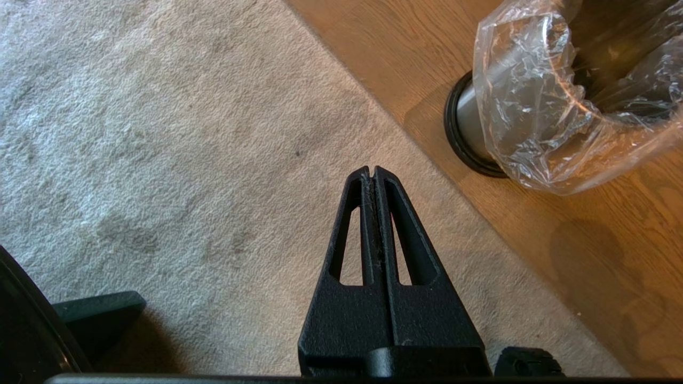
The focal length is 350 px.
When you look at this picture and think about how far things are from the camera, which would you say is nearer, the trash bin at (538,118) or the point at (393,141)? the trash bin at (538,118)
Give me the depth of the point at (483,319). 65.9 centimetres
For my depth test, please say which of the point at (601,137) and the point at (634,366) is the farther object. the point at (634,366)
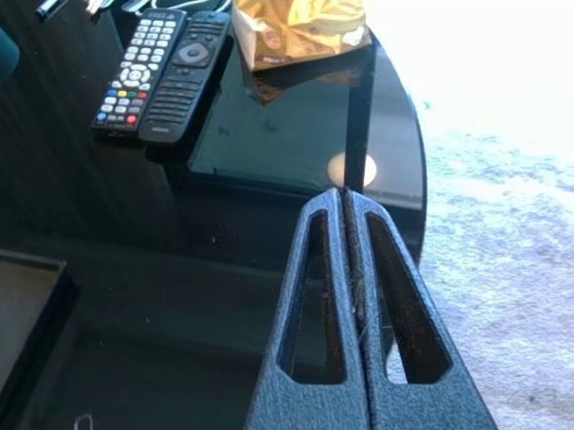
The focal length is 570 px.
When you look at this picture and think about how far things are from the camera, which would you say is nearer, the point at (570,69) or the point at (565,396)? the point at (565,396)
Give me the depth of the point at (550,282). 94.2 centimetres
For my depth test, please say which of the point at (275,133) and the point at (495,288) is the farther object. the point at (495,288)
